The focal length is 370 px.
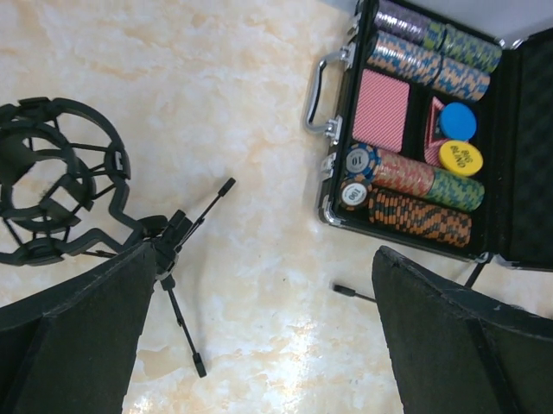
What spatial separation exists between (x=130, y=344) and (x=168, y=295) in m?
0.260

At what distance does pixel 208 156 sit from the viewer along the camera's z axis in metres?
0.402

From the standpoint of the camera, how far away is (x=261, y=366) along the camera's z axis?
382 mm

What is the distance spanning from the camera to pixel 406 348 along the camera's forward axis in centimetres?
11.5

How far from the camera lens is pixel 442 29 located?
46.2 cm

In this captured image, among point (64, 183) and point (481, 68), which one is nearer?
point (64, 183)

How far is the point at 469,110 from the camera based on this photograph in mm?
478

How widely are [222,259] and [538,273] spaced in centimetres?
41.7

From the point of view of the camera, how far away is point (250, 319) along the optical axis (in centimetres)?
38.6

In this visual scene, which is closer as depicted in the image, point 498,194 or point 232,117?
point 232,117

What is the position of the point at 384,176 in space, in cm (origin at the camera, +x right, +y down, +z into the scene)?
(11.7, -3.3, 41.1)

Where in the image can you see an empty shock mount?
[31, 183]

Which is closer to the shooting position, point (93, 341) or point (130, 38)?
point (93, 341)

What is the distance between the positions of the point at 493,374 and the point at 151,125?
38.1cm

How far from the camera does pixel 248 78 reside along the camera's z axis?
43.0cm

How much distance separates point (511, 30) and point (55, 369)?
1.996ft

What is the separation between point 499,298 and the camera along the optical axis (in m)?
0.477

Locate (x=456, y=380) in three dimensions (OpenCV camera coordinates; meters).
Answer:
(0.041, 0.039, 0.085)
